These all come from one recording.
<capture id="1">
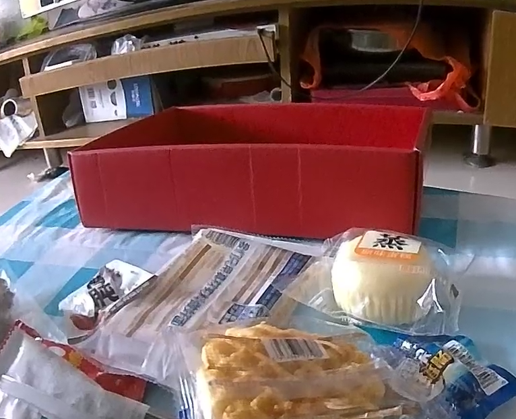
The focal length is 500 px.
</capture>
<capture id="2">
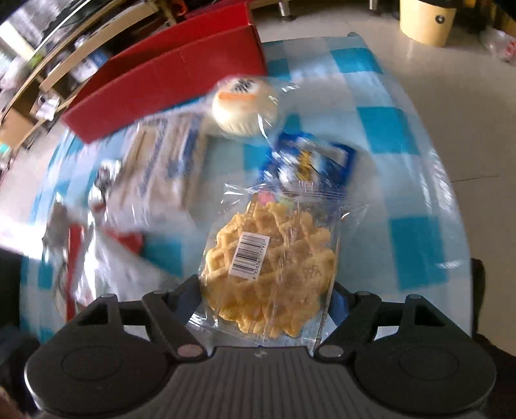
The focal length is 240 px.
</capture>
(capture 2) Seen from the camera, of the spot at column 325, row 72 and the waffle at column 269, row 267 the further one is the spot at column 325, row 72.
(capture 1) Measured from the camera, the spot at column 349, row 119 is 467 mm away.
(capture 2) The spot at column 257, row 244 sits 127 mm from the camera.
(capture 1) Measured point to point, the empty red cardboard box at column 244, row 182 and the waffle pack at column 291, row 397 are 197 mm apart.
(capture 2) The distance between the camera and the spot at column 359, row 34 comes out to 597 mm.
